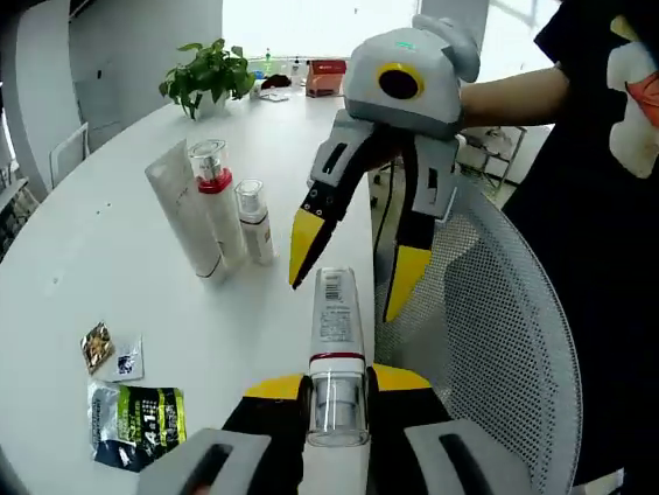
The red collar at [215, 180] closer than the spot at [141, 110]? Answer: yes
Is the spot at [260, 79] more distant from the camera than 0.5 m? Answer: yes
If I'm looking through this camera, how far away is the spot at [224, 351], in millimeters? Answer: 244 mm
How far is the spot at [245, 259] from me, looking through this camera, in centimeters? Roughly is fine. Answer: 34 cm
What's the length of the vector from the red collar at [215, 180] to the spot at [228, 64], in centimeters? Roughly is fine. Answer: 80 cm
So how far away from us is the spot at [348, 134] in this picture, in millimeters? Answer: 163 mm
